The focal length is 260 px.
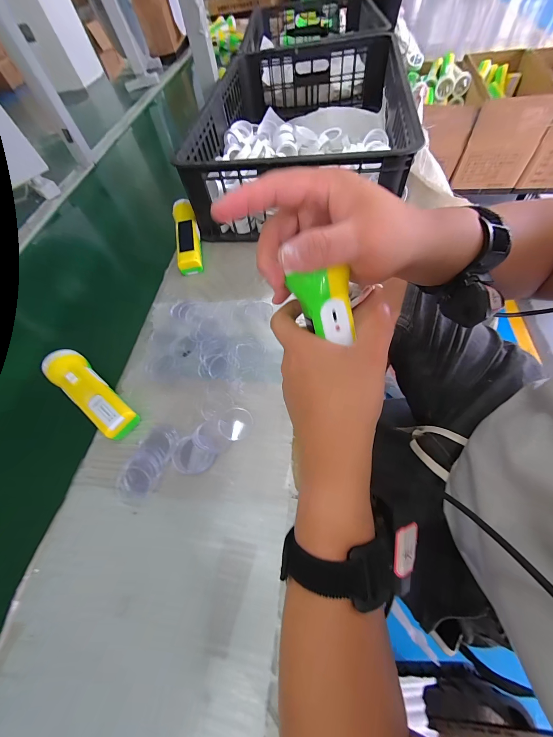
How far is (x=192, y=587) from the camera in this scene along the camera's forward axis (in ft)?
0.832

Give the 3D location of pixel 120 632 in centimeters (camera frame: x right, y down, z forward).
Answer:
(-14.8, 25.1, 24.2)

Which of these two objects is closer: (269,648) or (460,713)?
(269,648)

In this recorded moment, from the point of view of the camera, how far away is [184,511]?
0.961 ft

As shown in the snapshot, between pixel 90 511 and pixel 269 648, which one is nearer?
pixel 269 648

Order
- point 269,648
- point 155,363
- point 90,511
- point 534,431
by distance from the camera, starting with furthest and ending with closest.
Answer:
point 155,363 > point 90,511 > point 534,431 > point 269,648

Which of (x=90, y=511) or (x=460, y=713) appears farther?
(x=460, y=713)

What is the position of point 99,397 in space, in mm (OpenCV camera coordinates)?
(-228, 39, 341)

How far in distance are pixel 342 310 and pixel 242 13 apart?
7.433 feet

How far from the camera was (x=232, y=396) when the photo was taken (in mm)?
358

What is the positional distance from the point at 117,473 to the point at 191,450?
96 mm

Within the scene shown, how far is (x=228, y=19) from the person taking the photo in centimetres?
140.5

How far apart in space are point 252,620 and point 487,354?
0.474m

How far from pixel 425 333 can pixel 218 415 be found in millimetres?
351

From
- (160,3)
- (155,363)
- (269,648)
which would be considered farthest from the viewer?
(160,3)

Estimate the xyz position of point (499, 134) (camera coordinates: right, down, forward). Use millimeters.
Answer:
(663, -690, 795)

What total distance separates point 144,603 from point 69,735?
0.292ft

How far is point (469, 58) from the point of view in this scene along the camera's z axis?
0.908 metres

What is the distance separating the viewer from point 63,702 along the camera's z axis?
0.717ft

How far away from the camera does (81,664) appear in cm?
23.3

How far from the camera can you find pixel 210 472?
31.1cm

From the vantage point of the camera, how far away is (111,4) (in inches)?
38.86

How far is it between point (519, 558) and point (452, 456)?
0.246 meters
